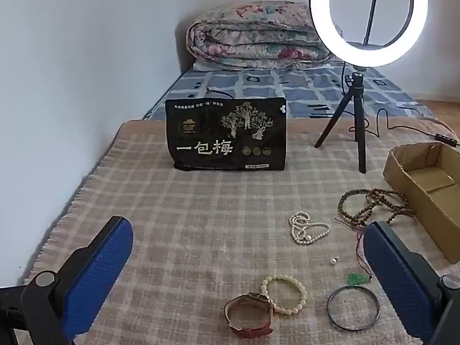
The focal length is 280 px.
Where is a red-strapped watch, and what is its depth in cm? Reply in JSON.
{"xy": [258, 300], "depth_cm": 29.6}
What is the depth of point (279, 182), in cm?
52.9
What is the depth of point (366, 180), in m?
0.52
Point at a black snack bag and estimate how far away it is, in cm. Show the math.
Location: (210, 134)
Endpoints: (167, 134), (286, 133)
Size in the image = sqrt((286 - 167)**2 + (134 - 133)**2) = 119 px
True size ~ 23.4 cm
Depth = focal length * true size / size in the image = 280 * 23.4 / 119 = 55.1 cm
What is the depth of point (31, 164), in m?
0.37
